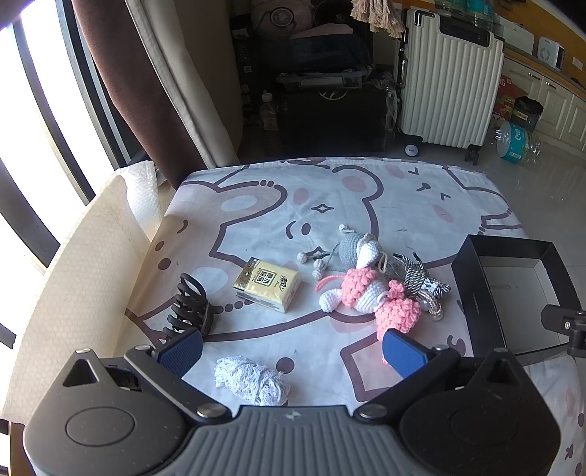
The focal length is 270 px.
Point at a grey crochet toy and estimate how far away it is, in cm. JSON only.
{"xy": [344, 250], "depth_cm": 35.7}
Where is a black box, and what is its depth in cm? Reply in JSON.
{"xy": [507, 278], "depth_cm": 33.7}
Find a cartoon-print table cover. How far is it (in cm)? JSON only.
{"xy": [271, 212], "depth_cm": 46.3}
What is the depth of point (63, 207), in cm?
34.4
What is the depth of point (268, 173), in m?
0.522
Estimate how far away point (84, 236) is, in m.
0.291
